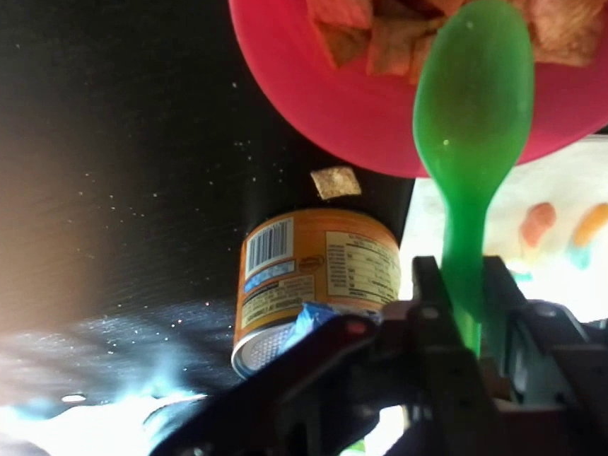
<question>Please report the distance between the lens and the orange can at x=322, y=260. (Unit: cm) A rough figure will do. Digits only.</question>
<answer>23</answer>
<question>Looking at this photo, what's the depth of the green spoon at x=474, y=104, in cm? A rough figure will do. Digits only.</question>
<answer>13</answer>
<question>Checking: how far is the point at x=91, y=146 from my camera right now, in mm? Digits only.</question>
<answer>227</answer>
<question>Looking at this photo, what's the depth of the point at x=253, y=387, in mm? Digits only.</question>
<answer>101</answer>
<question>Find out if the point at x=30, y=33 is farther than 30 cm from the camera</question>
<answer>No.</answer>
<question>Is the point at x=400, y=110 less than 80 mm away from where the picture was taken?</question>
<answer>No.</answer>
